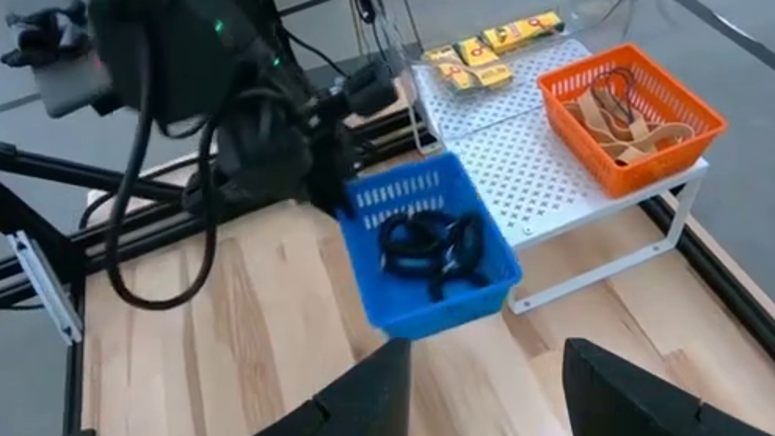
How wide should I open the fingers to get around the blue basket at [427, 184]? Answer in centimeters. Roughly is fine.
Something like 12 cm.
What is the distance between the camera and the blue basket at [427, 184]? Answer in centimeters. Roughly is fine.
Somewhere near 47 cm.
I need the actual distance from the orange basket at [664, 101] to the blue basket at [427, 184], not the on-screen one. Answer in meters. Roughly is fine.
Roughly 0.26 m.
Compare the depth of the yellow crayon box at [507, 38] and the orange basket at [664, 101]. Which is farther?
The yellow crayon box sits farther back.
